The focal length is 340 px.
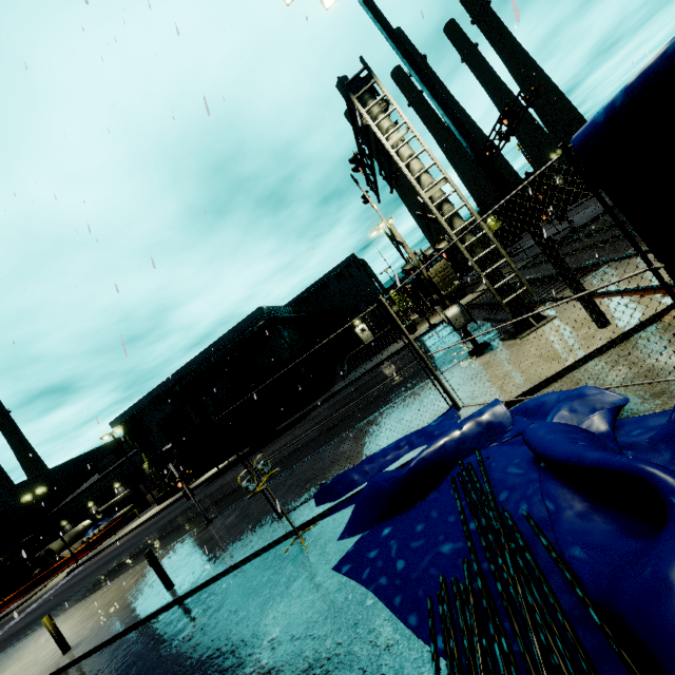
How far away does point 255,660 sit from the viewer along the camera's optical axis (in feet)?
15.0

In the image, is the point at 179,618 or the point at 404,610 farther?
the point at 179,618

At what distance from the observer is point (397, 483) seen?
5539 mm

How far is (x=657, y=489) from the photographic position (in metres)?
2.52

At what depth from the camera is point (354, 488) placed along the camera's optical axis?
7277 mm

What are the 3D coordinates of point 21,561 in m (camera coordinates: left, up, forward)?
(46.59, -33.06, 49.78)

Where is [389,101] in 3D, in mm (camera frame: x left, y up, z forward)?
(-1470, 6635, 9500)

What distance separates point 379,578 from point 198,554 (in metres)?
8.46

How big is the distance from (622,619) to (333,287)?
61.8m

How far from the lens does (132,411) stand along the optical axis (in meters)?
36.4

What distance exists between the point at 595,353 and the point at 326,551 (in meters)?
6.01

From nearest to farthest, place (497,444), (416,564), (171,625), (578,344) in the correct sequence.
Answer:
1. (416,564)
2. (497,444)
3. (578,344)
4. (171,625)

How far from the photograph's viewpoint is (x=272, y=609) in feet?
17.8

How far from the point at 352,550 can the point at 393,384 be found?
1161cm

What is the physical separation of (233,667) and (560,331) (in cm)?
888

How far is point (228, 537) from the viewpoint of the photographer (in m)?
10.0

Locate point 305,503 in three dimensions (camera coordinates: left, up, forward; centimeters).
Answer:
(80, -415, 843)

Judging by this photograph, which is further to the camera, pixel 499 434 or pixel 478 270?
pixel 478 270

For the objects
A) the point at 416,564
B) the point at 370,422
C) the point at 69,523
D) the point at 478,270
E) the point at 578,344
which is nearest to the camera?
the point at 416,564

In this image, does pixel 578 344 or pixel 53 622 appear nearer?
pixel 578 344

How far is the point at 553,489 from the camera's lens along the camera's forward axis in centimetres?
362

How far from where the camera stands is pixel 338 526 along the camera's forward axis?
6.55 meters

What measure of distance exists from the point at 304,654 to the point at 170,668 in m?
3.46
